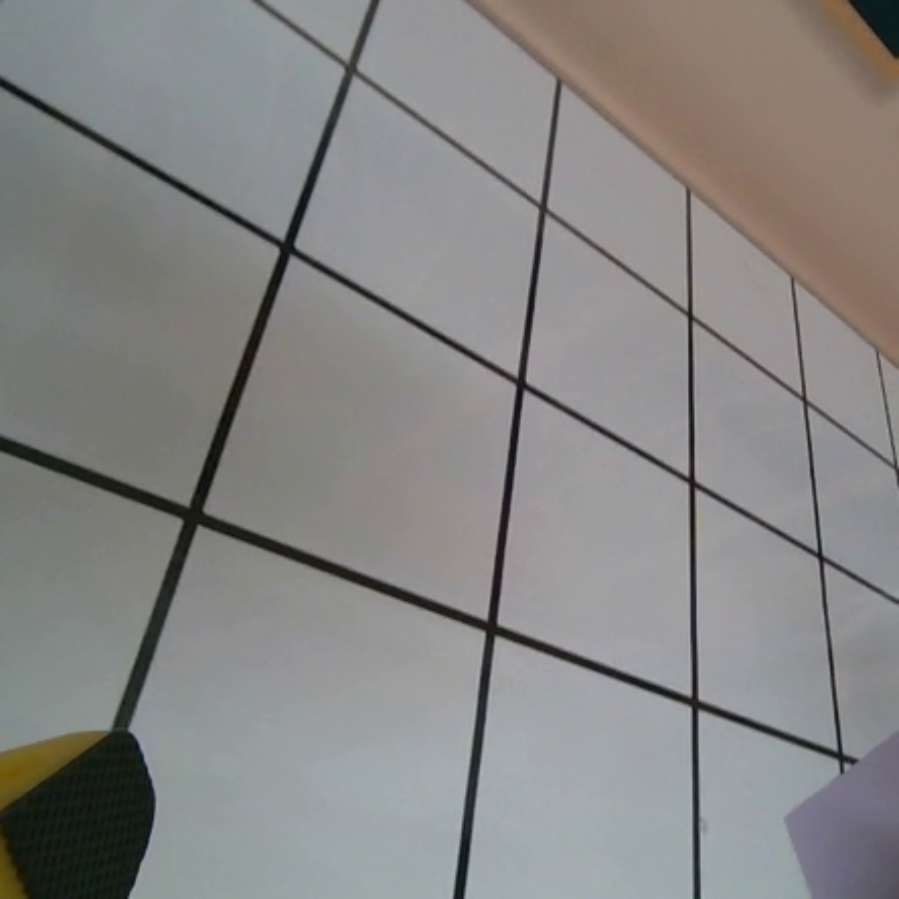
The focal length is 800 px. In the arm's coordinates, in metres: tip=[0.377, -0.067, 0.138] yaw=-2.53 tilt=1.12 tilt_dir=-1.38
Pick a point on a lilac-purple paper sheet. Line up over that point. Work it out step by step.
Lilac-purple paper sheet: pixel (853, 833)
Spot straight below the gripper: (165, 840)
Offset right in the image: about 0.288 m
Offset up in the image: about 0.018 m
Image right, in the arm's axes = (cos(yaw), sin(yaw)) = (cos(-2.53), sin(-2.53)) = (-0.819, -0.574)
Image up, in the arm's axes = (-sin(yaw), cos(yaw)) = (0.574, -0.819)
Move = offset right * image right + offset up * image up = 0.288 * (-0.819, -0.574) + 0.018 * (0.574, -0.819) = (-0.226, -0.180) m
New position = tip + move = (0.377, -0.067) + (-0.226, -0.180) = (0.151, -0.247) m
Distance to move = sqrt((-0.226)^2 + (-0.180)^2) = 0.289 m
Already lined up (within 0.02 m)? 0.289 >= 0.02, so no
